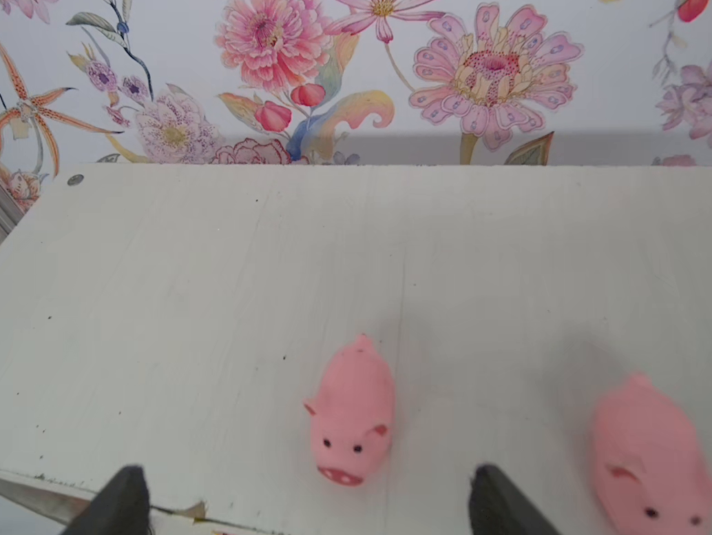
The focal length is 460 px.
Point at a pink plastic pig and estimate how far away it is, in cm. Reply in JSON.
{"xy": [659, 492], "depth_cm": 13.6}
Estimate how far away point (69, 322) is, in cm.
25.3
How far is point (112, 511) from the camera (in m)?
0.079
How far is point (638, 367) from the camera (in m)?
0.186
